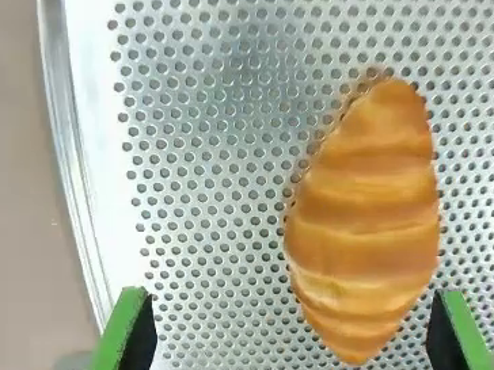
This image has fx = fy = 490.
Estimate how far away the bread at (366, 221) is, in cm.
21.4
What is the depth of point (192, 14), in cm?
20.2
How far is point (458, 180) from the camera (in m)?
0.239
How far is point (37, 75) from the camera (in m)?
0.204
